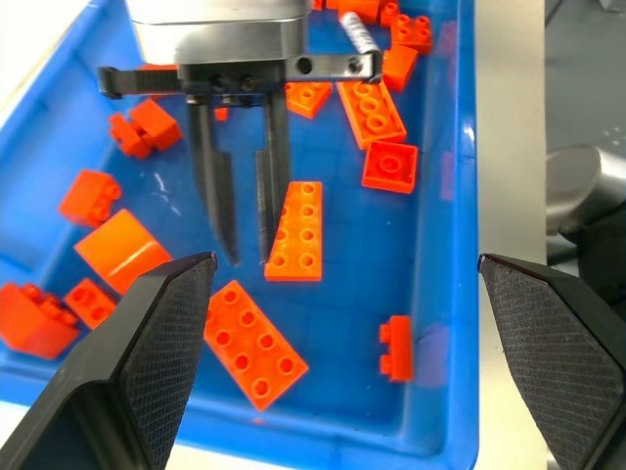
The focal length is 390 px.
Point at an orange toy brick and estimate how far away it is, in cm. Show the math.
Location: (245, 340)
Edges: (224, 364), (272, 324)
Size in the image = √((272 - 224)² + (364 - 324)²) = 62 px
Physical size ≈ 2.9 cm
Distance from the camera = focal length × physical size / size in the image = 390 × 2.9 / 62 = 18.2 cm
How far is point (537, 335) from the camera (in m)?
0.08
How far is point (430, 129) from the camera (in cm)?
24.5
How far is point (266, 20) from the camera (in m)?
0.11
